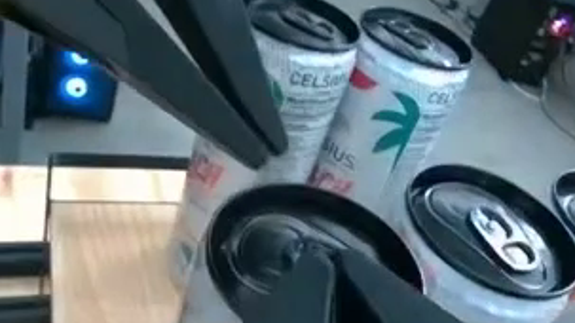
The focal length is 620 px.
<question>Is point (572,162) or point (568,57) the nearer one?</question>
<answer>point (572,162)</answer>
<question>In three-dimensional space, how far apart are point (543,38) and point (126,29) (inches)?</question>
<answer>131.7</answer>
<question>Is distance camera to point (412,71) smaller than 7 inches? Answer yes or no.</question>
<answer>No</answer>
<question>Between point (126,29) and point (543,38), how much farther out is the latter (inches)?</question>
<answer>118.6</answer>
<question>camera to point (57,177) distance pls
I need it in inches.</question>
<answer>14.3</answer>
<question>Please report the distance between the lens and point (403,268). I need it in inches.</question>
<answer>6.0</answer>
